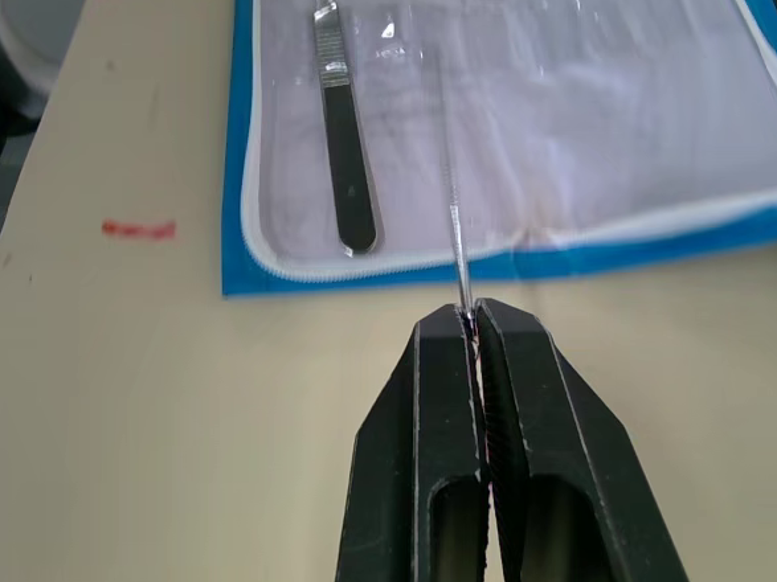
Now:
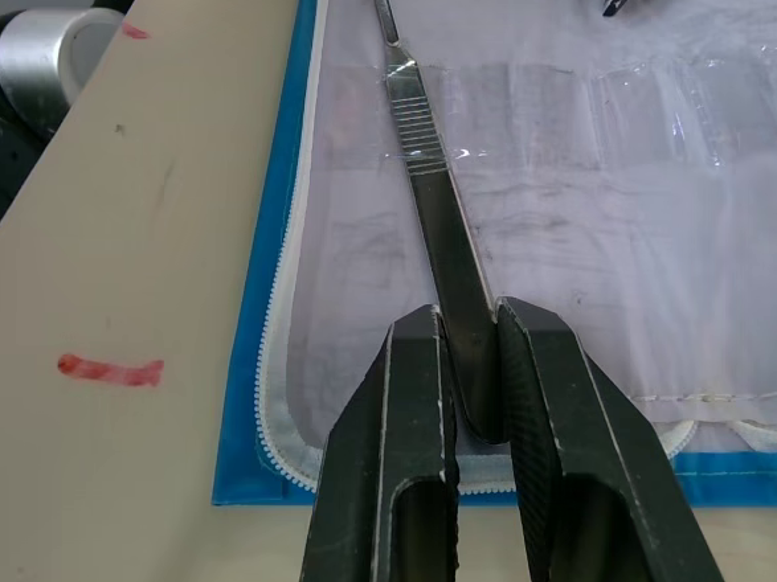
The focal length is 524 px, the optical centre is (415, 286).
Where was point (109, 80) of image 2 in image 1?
[94, 28]
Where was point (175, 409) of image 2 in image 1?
[188, 249]
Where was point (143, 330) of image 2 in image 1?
[157, 202]
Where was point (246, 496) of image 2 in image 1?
[243, 295]
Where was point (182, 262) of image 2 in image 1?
[177, 157]
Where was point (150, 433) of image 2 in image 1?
[174, 264]
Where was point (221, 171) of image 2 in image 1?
[195, 93]
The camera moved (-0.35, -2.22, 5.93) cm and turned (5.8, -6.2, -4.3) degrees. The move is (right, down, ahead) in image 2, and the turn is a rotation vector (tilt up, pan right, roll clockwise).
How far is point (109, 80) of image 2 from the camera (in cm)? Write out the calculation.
Same point in image 1: (94, 28)
Lens distortion: small
With the camera's turn undone = (94, 28) rotated by (-5.8, 6.2, 4.3) degrees = (195, 84)
Shift in x = 195 - 109 = 86 px
Pixels from centre = 195 - 415 = -220 px
Depth = (focal length * move right - pixels from centre * move ahead) / shift = (524 * (-0.35) - (-220) * 5.93) / 86 = (-183.4 - (-1304.6)) / 86 = 1121.2 / 86 = 13.0 cm
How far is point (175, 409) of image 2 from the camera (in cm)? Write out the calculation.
Same point in image 1: (188, 249)
Lens distortion: small
With the camera's turn undone = (188, 249) rotated by (-5.8, 6.2, 4.3) degrees = (254, 288)
Shift in y = 288 - 409 = -121 px
Pixels from centre = 288 - 286 = 2 px
Depth = (focal length * move down - pixels from centre * move ahead) / shift = (524 * (-2.22) - 2 * 5.93) / (-121) = (-1163.28 - 11.86) / (-121) = -1175.14 / (-121) = 9.7 cm
